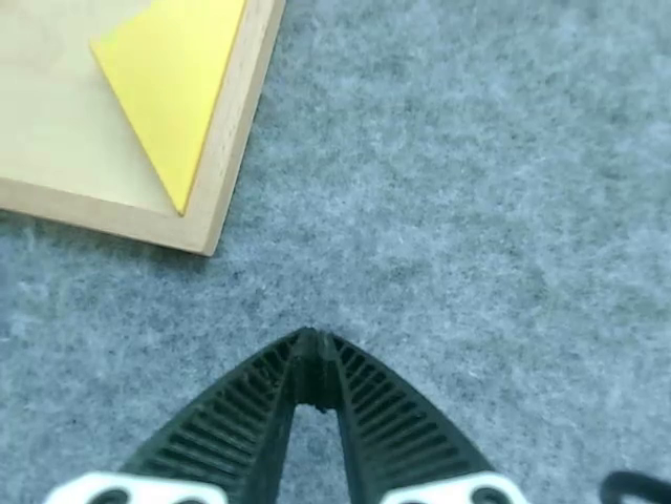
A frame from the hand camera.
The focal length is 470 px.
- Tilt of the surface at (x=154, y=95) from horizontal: 1°
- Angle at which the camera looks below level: 77°
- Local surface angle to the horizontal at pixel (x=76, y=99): 1°
